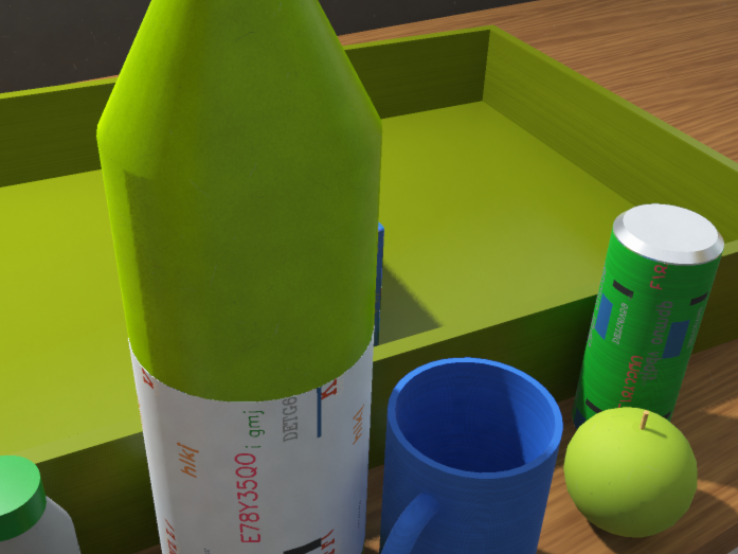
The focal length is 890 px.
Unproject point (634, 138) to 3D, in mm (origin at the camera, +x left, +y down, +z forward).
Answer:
(-209, -109, 698)

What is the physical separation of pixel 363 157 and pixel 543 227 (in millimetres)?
442

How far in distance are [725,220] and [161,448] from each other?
468 millimetres

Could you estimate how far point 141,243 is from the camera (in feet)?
0.866

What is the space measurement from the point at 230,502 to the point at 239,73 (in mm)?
154

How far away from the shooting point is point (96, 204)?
2.259 feet

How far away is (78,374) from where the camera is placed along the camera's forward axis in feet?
1.723

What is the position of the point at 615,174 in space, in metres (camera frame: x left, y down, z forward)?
(-0.203, -0.084, 0.728)

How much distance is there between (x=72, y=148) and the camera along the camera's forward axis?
716 mm

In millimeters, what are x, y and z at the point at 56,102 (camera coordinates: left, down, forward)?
(241, -135, 691)

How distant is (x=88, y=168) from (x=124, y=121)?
0.506 metres

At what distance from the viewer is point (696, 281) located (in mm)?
418

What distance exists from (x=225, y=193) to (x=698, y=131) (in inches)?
27.87

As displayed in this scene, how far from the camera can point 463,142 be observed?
0.802 meters

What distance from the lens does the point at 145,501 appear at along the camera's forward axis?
1.345 ft

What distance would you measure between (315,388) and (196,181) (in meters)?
0.085

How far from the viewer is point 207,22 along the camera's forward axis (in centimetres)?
23.9

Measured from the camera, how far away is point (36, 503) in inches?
12.67
